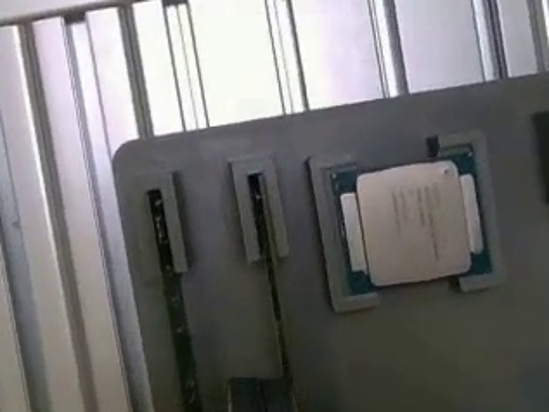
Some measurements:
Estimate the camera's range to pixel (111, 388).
0.267 metres
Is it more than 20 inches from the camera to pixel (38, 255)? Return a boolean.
False
